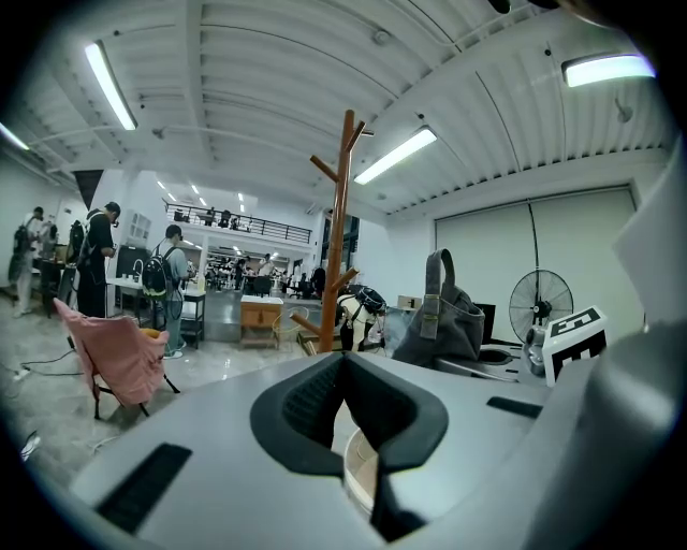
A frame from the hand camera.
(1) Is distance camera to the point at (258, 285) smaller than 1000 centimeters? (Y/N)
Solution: Y
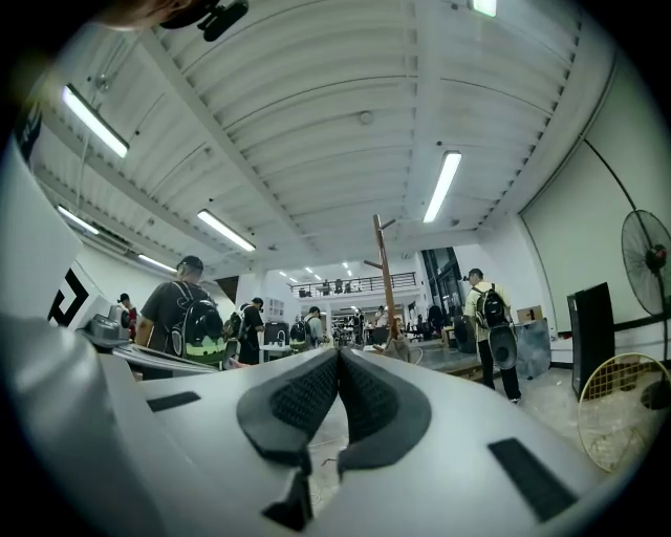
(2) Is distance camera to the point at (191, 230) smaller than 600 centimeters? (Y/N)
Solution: Y
